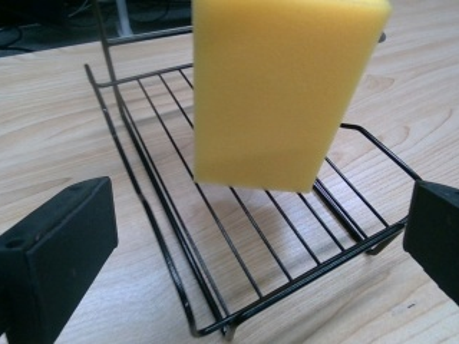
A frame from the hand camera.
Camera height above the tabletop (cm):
19
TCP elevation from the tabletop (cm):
9
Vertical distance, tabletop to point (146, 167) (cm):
0
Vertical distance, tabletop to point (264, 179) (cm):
5
